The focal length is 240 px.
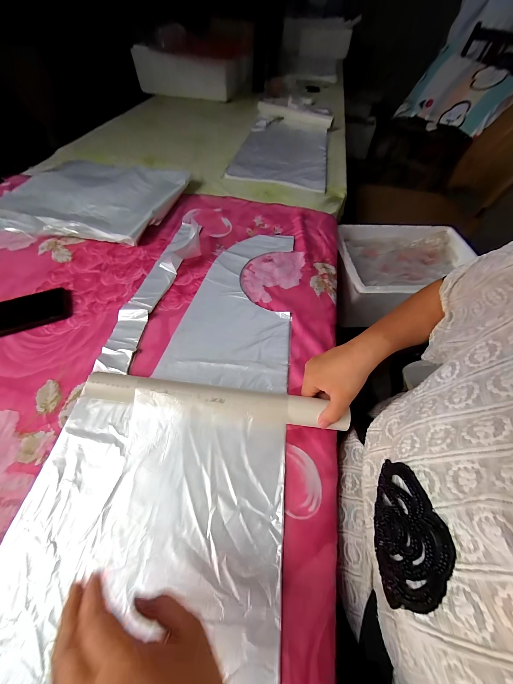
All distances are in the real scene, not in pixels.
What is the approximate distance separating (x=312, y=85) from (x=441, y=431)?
74.14 inches

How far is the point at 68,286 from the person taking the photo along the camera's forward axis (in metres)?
0.470

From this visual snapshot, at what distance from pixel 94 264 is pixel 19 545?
466mm

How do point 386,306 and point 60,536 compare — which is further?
point 386,306

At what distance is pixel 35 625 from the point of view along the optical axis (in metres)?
0.229

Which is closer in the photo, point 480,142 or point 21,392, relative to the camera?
point 21,392

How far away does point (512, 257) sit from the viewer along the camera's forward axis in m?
0.190

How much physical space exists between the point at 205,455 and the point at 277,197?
664 mm

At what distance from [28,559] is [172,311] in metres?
0.357

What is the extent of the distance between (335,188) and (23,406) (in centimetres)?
87.3

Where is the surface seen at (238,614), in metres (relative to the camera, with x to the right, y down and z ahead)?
(-0.018, 0.273, 0.239)

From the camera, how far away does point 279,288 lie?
0.485 meters

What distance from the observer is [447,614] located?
0.156 meters

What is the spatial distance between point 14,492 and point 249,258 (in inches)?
20.66

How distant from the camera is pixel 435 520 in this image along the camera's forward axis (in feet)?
0.607

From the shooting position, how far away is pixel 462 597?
15.3 centimetres

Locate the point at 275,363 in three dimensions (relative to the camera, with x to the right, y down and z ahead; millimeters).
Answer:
(31, 35, 393)

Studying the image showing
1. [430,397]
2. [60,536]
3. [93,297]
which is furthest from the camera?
[93,297]

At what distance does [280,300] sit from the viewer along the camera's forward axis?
0.465 meters

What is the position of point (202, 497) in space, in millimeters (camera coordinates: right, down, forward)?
(-66, 190, 292)

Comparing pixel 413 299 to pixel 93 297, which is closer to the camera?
pixel 413 299

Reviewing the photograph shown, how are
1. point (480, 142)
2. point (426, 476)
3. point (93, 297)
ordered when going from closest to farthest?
1. point (426, 476)
2. point (93, 297)
3. point (480, 142)

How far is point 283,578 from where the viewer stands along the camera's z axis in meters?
0.256
